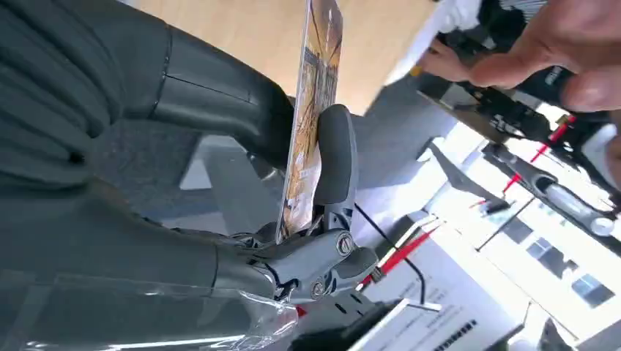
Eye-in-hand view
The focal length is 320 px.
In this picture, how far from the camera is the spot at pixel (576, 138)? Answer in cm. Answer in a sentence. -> The estimated depth of the spot at pixel (576, 138) from the camera is 156.0cm.
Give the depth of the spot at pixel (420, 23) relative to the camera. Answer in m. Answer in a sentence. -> The camera sees the spot at pixel (420, 23) at a depth of 0.550m.
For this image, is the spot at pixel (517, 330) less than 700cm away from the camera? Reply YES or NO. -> YES
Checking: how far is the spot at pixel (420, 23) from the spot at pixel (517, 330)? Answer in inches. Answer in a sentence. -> The 3D distance between the spot at pixel (420, 23) and the spot at pixel (517, 330) comes to 222.3in.
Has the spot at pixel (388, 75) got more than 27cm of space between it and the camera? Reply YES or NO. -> YES
